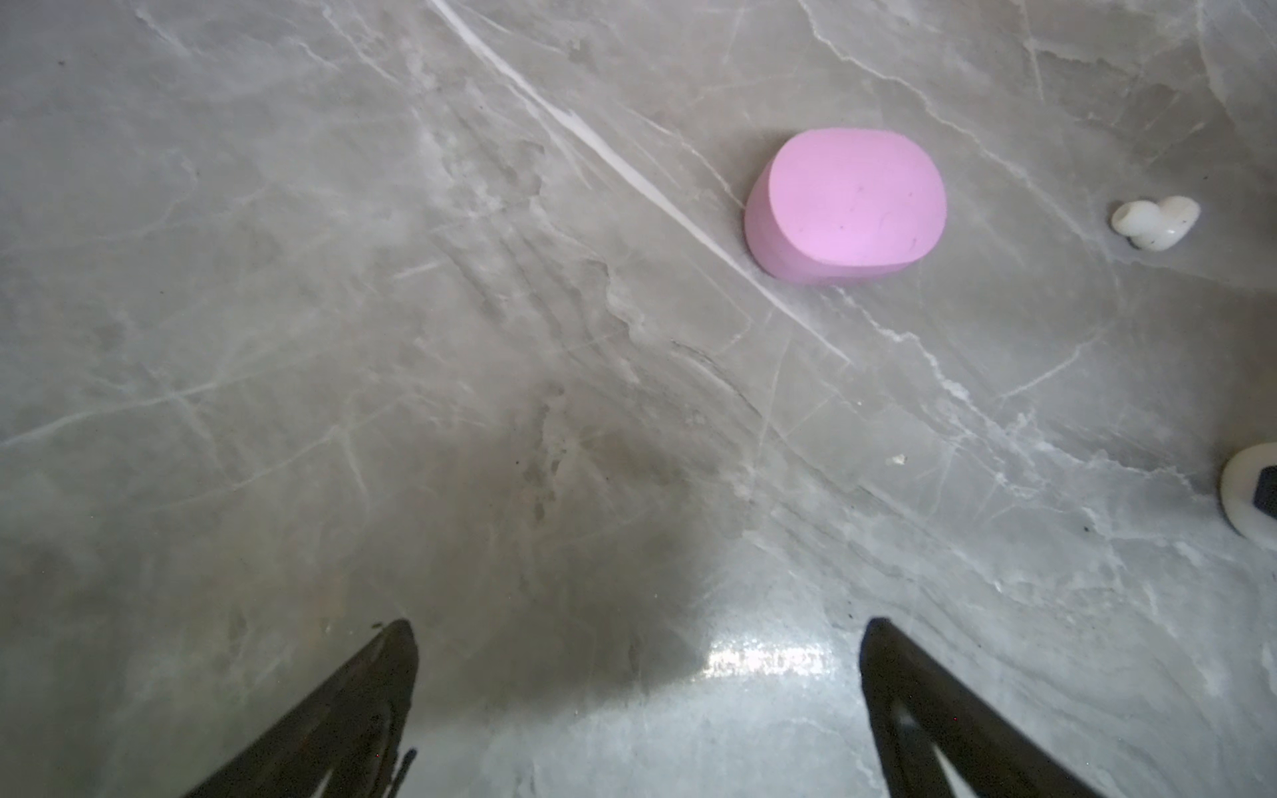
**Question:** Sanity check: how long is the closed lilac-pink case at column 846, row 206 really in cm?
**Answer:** 6.2 cm

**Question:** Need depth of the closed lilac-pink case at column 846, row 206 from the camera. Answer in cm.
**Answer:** 13.0 cm

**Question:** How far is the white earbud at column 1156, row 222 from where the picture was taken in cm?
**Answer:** 17.1 cm

